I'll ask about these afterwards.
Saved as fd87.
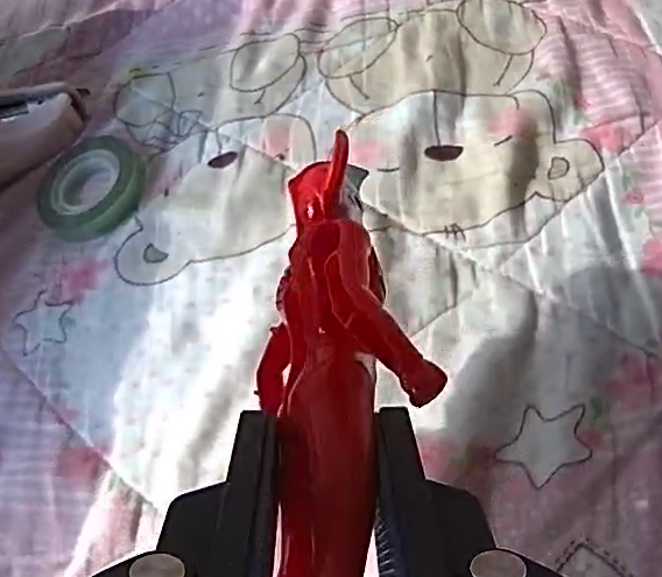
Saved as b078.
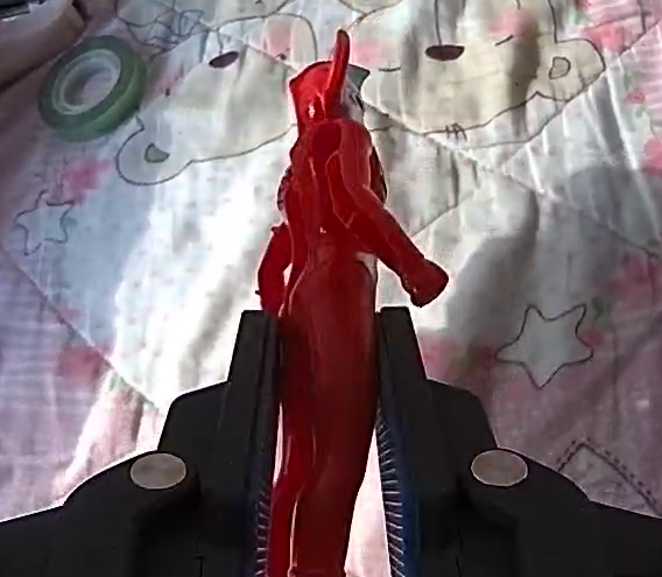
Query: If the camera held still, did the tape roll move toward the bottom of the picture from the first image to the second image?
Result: no
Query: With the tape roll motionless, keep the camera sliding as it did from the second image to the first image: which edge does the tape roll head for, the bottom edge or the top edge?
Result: the bottom edge
